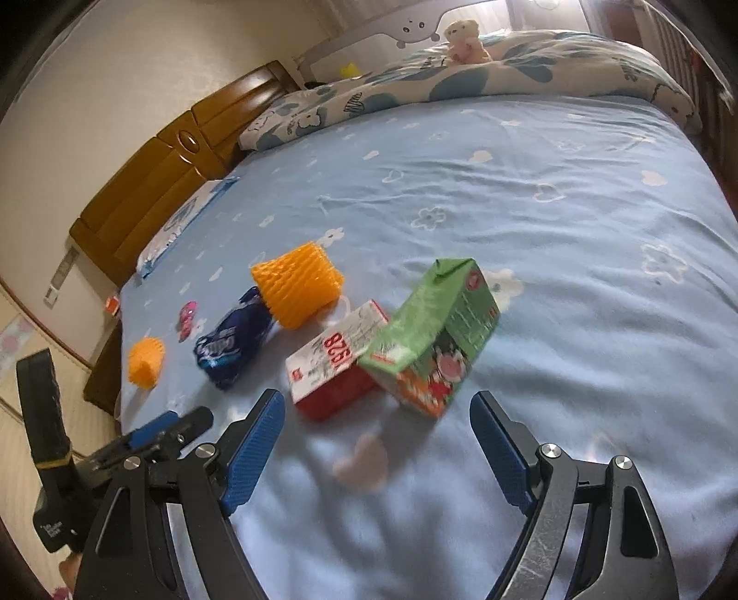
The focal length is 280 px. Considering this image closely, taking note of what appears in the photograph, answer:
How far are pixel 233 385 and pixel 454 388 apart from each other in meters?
0.213

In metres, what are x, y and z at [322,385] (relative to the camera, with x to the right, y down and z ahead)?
(-0.032, 0.044, 0.172)

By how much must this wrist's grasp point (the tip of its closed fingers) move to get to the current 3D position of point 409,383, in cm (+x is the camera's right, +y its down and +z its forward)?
(1.6, -0.4, 0.3)

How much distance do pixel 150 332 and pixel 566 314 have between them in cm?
69.9

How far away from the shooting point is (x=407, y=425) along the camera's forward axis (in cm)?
15.5

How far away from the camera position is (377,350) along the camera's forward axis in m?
0.144

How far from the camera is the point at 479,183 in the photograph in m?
0.294

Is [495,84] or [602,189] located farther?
[495,84]

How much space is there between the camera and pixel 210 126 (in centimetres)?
112.1

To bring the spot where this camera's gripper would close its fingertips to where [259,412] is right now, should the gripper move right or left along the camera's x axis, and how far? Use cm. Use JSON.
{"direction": "left", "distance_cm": 4.4}

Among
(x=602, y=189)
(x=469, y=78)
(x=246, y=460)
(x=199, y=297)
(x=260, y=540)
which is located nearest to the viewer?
(x=246, y=460)

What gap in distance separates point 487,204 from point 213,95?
173.2 centimetres

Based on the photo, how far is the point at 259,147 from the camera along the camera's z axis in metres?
1.185

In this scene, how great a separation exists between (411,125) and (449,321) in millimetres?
570

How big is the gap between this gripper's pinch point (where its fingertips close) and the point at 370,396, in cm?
5.5

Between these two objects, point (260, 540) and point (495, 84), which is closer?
point (260, 540)

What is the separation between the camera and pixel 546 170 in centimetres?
25.3

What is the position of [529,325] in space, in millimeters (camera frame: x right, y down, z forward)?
(93, 6, 153)

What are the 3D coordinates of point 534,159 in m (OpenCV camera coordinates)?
(0.201, -0.196, 0.277)

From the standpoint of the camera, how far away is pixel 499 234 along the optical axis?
22.6cm

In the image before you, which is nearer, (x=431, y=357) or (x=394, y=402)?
(x=431, y=357)

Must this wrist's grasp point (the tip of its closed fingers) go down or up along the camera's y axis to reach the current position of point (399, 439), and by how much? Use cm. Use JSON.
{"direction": "down", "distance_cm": 3.4}

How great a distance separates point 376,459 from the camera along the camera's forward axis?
0.490 feet

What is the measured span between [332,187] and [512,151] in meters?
0.309

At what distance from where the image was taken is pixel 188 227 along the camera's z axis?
0.962 meters

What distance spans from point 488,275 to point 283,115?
150.5 cm

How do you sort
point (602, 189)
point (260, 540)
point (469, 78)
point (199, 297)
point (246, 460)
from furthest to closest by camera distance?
point (469, 78) > point (199, 297) > point (602, 189) > point (260, 540) > point (246, 460)
